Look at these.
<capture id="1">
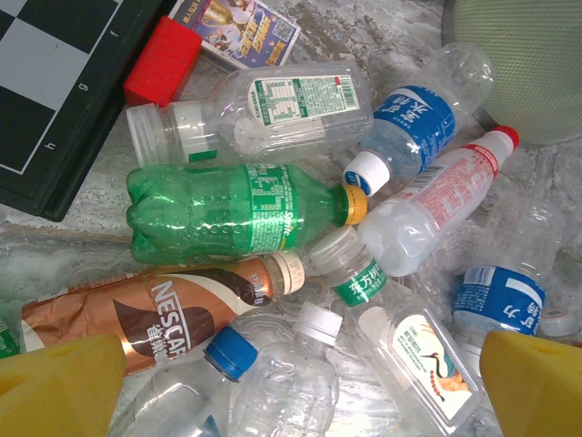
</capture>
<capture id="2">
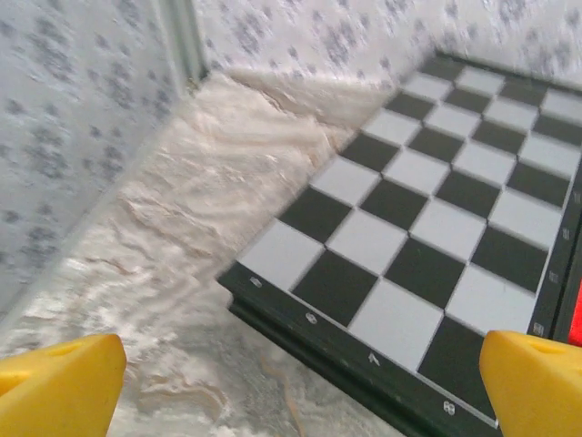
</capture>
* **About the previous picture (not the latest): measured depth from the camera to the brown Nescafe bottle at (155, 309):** 0.20 m.
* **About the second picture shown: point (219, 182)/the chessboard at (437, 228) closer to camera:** The chessboard at (437, 228).
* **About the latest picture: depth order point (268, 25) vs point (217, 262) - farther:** Point (268, 25).
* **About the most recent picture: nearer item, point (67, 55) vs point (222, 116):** Point (67, 55).
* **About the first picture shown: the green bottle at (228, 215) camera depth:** 0.21 m.
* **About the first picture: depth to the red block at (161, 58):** 0.24 m.
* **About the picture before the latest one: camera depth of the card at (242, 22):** 0.27 m.
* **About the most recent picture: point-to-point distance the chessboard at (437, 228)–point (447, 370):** 0.09 m.
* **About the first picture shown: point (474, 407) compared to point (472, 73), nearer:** Point (474, 407).
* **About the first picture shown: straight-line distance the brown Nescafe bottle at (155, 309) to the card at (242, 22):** 0.22 m.
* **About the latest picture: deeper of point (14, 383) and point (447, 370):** Point (447, 370).
